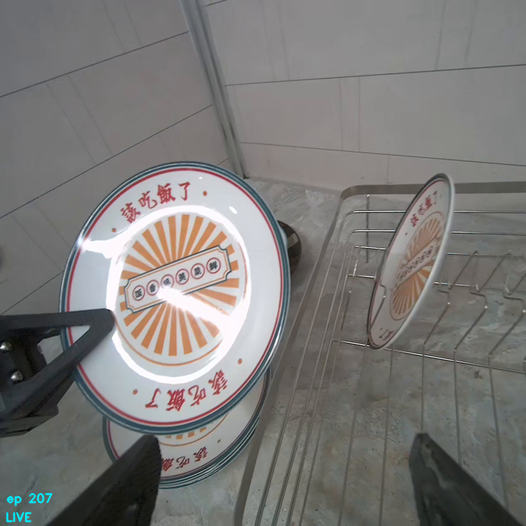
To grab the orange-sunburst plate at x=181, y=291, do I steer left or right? left
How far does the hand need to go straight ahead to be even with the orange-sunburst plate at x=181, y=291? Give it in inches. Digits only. 5
